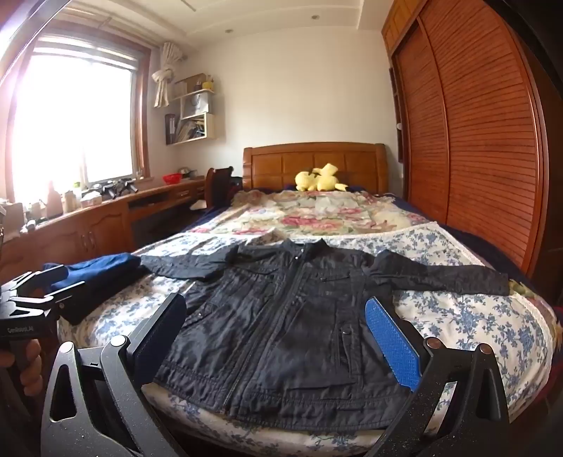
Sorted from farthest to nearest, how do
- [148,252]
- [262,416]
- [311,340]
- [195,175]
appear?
[195,175] > [148,252] > [311,340] > [262,416]

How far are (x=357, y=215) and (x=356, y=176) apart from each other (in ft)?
2.787

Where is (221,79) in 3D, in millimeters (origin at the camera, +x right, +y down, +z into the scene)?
(-636, -1787, 2007)

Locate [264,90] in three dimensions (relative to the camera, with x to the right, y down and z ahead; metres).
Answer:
(-0.126, -1.543, 1.976)

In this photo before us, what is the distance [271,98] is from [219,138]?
74.6 centimetres

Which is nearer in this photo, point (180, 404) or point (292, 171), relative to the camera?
point (180, 404)

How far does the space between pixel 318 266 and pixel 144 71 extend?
2.520 meters

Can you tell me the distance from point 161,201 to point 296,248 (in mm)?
1391

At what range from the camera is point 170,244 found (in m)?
0.975

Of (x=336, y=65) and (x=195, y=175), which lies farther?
(x=195, y=175)

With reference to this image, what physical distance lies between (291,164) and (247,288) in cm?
173.3

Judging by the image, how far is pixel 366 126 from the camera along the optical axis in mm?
1881

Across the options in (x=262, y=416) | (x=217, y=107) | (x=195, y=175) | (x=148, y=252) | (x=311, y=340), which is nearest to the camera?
(x=262, y=416)

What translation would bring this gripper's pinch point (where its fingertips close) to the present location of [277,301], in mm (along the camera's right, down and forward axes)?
(2, 130, 385)

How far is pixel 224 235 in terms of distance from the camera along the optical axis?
107.2 centimetres

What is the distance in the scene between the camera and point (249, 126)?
2138mm

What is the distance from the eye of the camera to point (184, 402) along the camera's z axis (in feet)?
0.795

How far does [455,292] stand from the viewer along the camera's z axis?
0.405 metres

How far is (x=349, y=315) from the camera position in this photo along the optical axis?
430mm

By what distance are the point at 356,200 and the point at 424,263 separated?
1.127 metres

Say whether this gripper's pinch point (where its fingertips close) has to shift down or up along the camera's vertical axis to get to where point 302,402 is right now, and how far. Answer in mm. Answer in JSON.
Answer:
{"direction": "down", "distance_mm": 197}

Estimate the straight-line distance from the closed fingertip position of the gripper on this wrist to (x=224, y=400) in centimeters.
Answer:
24.6

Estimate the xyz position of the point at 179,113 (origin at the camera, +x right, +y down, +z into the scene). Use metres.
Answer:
(-1.113, -1.380, 2.049)

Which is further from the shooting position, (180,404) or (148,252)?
(148,252)

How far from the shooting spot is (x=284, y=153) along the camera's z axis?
6.858 ft

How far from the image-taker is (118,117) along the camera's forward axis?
1.488 meters

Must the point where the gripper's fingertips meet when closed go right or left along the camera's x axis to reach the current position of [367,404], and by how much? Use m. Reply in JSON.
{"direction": "right", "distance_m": 0.124}
